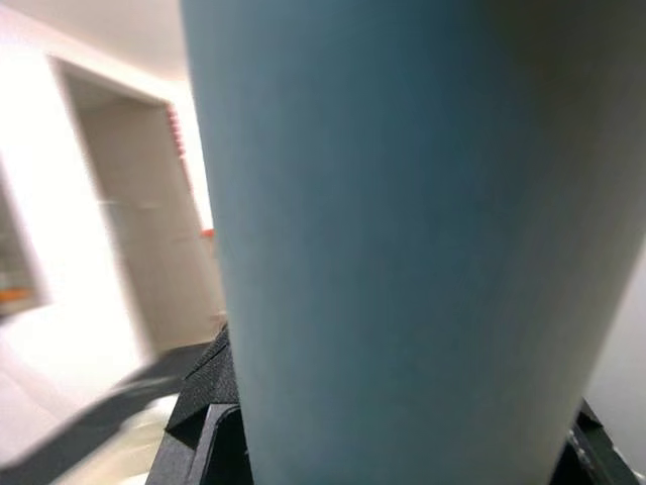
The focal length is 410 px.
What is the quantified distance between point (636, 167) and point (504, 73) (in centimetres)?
1.9

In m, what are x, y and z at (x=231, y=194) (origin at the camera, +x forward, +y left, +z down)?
(0.050, 0.011, -0.006)

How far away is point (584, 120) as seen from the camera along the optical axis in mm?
41

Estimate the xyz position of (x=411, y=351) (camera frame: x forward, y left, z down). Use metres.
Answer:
(0.048, -0.010, 0.013)

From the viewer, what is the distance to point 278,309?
5.1cm

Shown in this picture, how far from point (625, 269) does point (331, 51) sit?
0.147 feet

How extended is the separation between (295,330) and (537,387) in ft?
0.106

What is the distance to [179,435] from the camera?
2.49 inches

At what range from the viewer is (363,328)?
0.048 metres

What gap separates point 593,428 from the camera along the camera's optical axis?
0.063m

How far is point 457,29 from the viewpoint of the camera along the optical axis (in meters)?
0.038

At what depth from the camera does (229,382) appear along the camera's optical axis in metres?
0.068

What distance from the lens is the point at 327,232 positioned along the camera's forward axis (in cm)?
4.5

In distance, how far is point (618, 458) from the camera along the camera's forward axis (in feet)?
0.197

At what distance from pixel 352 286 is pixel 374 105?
2.0 centimetres

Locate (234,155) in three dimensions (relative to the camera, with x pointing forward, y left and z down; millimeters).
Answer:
(48, 11, -10)
